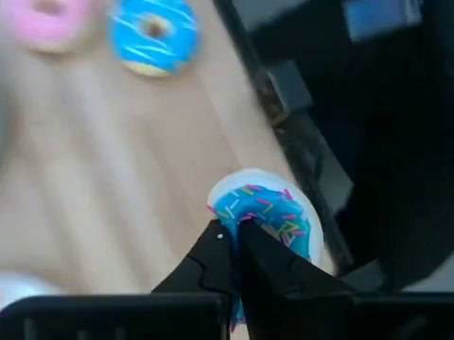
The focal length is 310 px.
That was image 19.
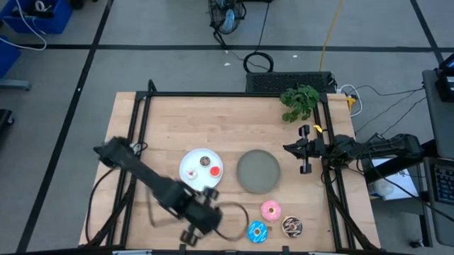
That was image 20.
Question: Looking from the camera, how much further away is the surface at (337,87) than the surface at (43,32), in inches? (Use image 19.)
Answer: 2.9 inches

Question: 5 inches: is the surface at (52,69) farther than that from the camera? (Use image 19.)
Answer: yes

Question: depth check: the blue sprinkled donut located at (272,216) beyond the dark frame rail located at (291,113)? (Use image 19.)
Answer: no

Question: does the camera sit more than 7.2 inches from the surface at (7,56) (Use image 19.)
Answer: yes

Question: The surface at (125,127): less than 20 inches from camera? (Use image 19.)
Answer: yes

